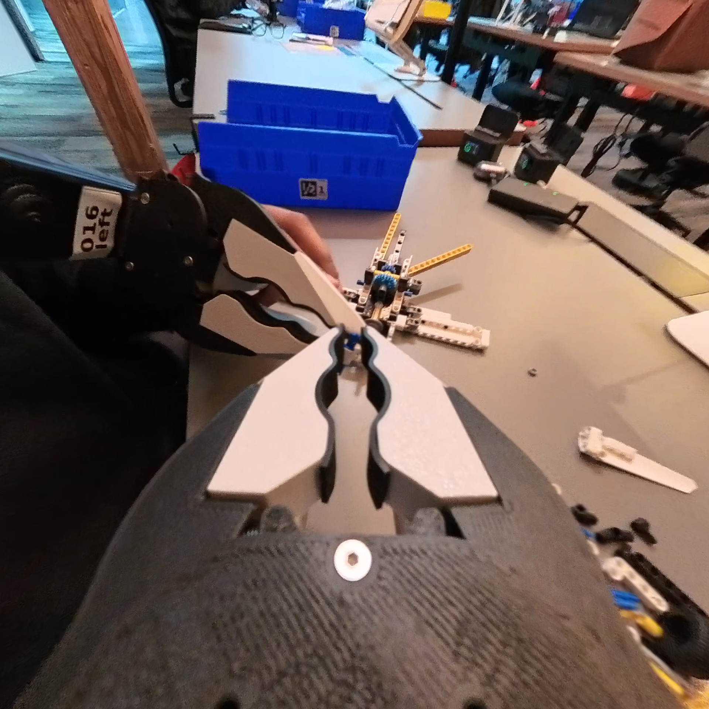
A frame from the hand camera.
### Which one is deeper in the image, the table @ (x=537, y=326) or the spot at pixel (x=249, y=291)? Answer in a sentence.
Depth comparison of the spot at pixel (x=249, y=291) and the table @ (x=537, y=326): the farther is the table @ (x=537, y=326).

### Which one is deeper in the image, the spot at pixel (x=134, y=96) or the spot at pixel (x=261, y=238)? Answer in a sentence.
Depth comparison of the spot at pixel (x=261, y=238) and the spot at pixel (x=134, y=96): the farther is the spot at pixel (x=134, y=96).

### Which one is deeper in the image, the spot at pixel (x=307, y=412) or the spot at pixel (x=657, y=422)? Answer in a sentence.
Depth comparison of the spot at pixel (x=657, y=422) and the spot at pixel (x=307, y=412): the farther is the spot at pixel (x=657, y=422).

